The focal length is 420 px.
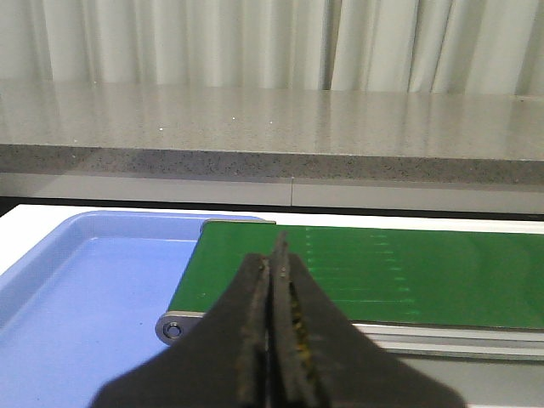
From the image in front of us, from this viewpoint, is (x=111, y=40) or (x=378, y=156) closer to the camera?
(x=378, y=156)

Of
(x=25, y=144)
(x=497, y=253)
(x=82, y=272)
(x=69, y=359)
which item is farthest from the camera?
(x=25, y=144)

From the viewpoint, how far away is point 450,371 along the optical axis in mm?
314

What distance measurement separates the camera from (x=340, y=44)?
1119 millimetres

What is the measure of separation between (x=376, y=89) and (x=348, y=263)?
34.61 inches

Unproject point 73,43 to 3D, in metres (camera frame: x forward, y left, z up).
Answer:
(1.086, 0.515, 0.365)

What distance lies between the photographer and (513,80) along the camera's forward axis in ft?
3.765

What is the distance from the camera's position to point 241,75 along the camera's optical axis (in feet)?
3.766

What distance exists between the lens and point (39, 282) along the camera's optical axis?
0.440 meters

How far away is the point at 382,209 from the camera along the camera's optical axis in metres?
0.640

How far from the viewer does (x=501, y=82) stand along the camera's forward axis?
3.797 feet

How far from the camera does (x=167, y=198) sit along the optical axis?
63.6cm

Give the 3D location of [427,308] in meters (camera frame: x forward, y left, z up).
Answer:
(0.319, -0.117, -0.094)

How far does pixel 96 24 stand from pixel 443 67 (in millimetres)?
924

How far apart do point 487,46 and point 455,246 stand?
0.921 metres

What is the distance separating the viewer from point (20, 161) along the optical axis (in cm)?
60.6

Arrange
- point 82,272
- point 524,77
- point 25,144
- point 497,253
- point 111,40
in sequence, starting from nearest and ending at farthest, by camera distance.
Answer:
point 497,253
point 82,272
point 25,144
point 111,40
point 524,77

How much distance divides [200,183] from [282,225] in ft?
0.728

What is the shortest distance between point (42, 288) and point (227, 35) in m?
0.832

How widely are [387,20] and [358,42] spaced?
8.8 centimetres

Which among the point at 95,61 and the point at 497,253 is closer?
the point at 497,253

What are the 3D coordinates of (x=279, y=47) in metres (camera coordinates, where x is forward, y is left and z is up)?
(1.123, -0.017, 0.370)

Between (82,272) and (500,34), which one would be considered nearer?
(82,272)
